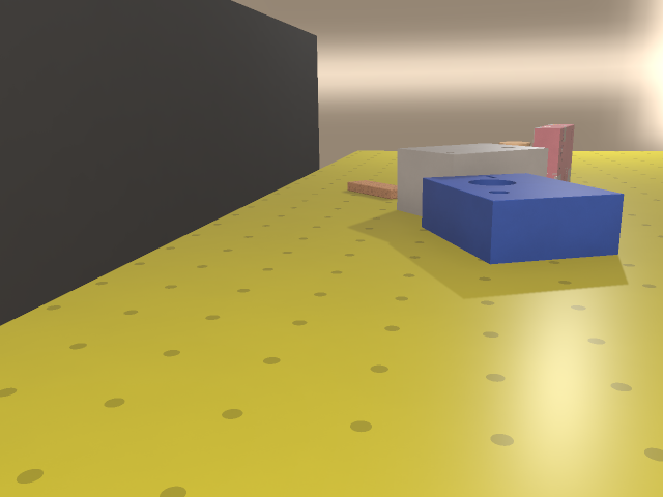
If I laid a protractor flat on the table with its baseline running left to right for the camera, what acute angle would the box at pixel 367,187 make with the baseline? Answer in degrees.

57

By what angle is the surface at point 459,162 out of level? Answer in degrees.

90

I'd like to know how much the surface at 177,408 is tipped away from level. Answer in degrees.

0

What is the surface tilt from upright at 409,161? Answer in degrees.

0

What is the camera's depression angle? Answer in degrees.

14

